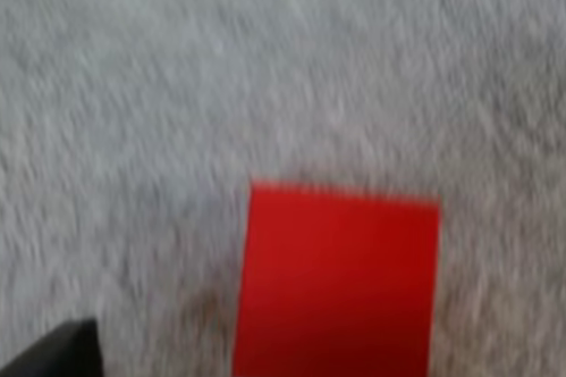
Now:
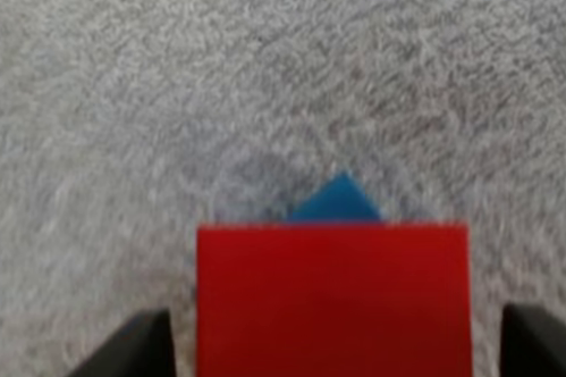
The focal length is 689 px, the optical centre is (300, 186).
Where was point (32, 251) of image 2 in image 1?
out of view
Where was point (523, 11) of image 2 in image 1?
out of view
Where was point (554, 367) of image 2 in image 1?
on the gripper
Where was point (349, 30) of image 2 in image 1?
out of view
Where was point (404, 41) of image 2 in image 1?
out of view
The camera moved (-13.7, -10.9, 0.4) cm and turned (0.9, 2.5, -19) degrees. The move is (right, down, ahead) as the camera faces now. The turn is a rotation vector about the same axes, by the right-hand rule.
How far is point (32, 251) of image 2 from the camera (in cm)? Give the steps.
Match in image 1: out of view, so can't triangulate
Depth by eye: about 17.8 cm
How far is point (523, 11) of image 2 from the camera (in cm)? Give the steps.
Match in image 1: out of view, so can't triangulate
Depth by eye: about 18.7 cm
